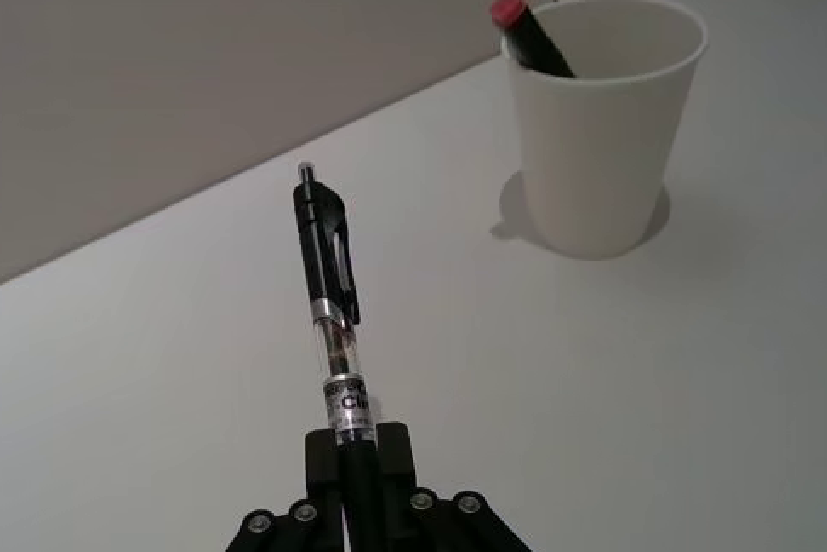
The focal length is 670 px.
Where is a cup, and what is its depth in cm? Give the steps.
Position in the image: (598, 130)
Edge pixels: (512, 95), (671, 145)
Span in the image = sqrt((671 - 512)**2 + (145 - 95)**2) = 167 px
Actual span ~ 7.7 cm
Depth = focal length * actual span / span in the image = 670 * 7.7 / 167 = 30.9 cm
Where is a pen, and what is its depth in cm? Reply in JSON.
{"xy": [530, 45], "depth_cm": 28.6}
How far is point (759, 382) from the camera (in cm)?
29.6
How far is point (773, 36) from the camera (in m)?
0.482
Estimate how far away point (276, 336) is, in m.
0.350
